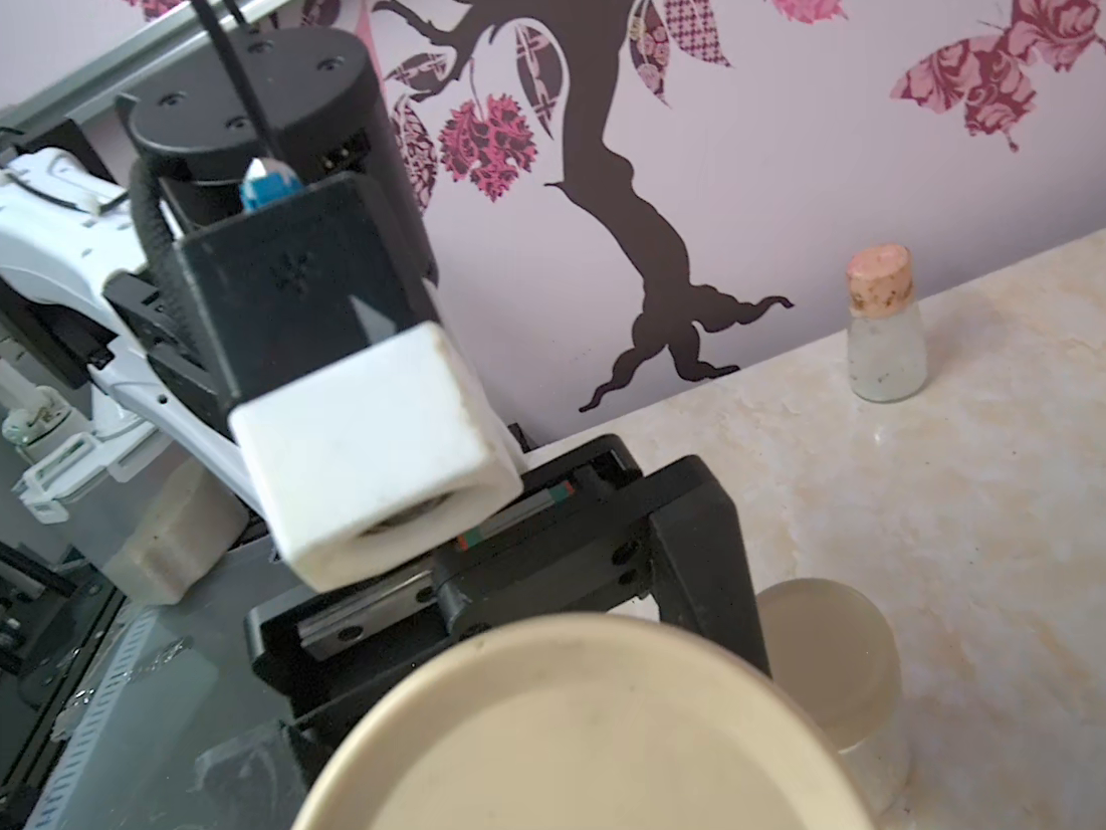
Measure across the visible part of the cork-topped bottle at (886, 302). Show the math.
Actual size ≈ 12.2 cm
Endpoints: (886, 244), (888, 401)
Size in the image = √((888 − 886)² + (401 − 244)²) = 157 px
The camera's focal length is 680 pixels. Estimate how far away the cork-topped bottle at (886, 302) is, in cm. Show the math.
Distance from the camera = focal length × actual size ÷ size in the image = 680 × 12.2 ÷ 157 = 52.8 cm
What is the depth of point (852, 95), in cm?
60.4
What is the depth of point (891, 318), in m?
0.54
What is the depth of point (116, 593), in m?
0.87
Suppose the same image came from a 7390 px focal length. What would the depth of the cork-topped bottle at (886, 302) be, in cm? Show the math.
Distance from the camera = focal length × actual size ÷ size in the image = 7390 × 12.2 ÷ 157 = 574.3 cm
